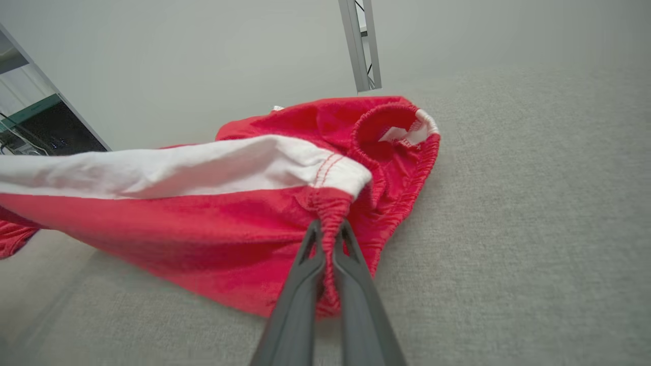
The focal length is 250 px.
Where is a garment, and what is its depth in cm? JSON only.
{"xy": [202, 210], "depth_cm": 12.6}
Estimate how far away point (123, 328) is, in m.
0.177
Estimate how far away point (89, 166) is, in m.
0.133
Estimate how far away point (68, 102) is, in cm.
82.1
